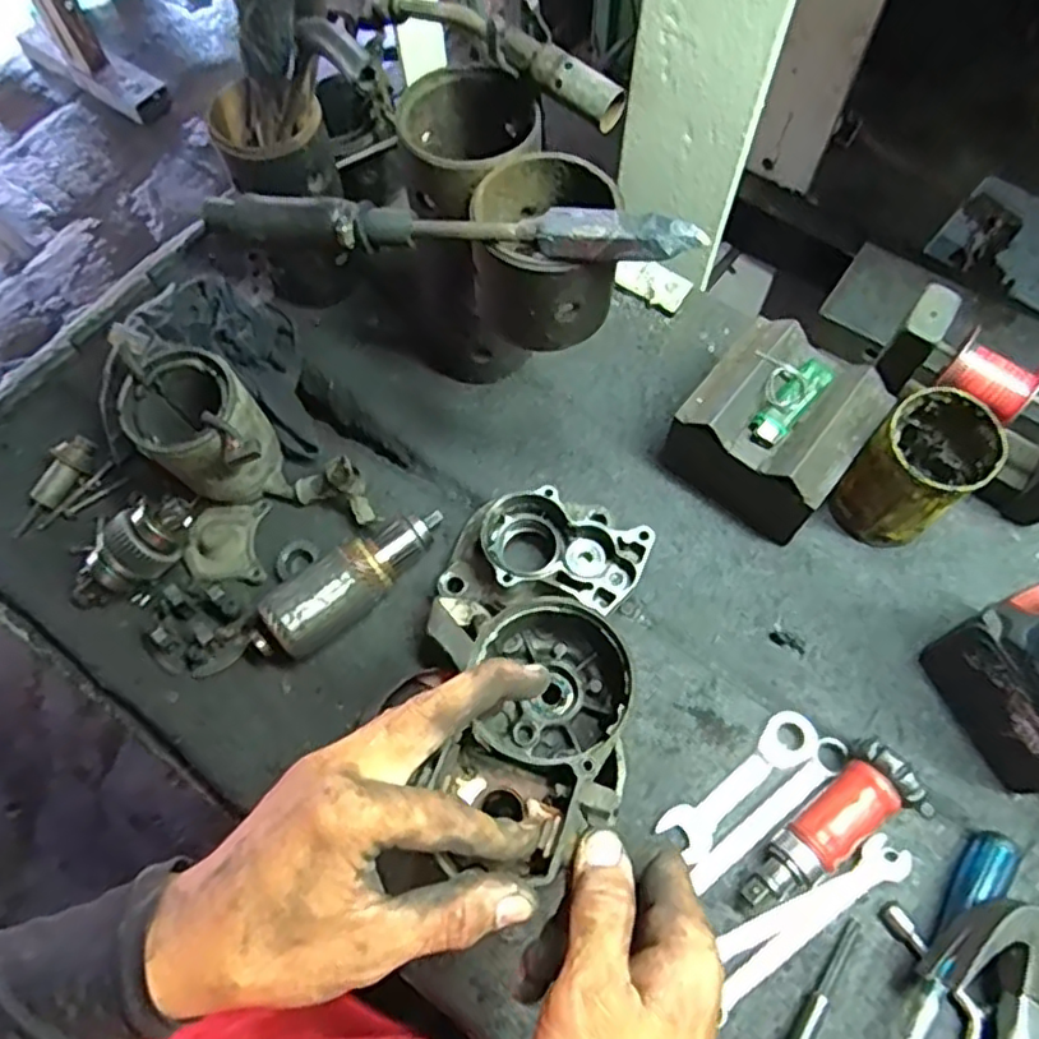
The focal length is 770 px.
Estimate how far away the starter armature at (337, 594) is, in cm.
57.5
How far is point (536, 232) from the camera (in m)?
0.415
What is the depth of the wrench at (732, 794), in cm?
52.4
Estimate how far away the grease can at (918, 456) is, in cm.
55.9
